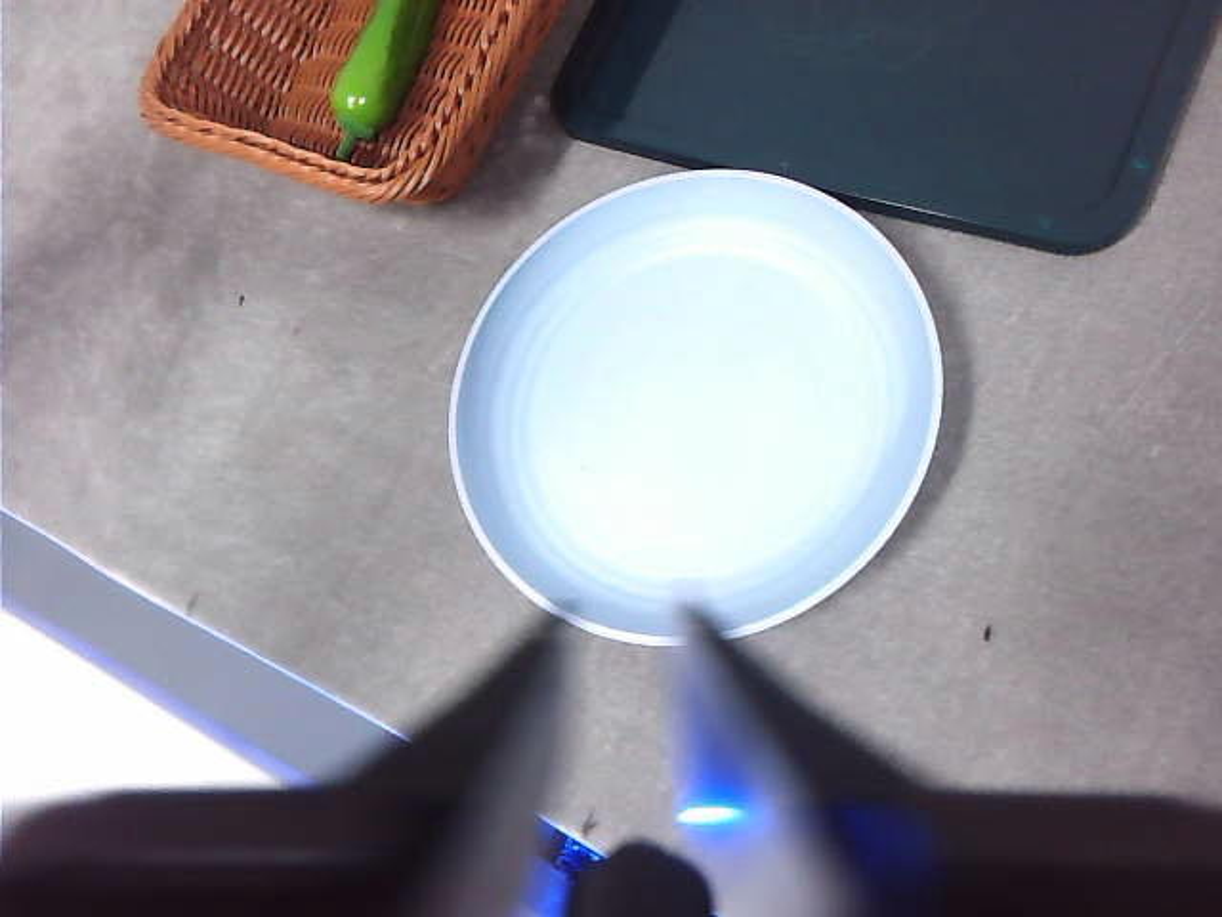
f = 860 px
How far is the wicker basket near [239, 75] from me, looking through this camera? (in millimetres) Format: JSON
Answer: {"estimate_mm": 469}
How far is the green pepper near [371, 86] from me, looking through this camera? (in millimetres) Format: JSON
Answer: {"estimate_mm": 426}
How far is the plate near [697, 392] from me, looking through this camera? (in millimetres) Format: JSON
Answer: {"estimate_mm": 365}
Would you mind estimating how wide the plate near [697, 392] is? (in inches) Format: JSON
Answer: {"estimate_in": 7.8}
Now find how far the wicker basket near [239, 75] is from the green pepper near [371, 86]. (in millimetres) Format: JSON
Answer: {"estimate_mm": 98}
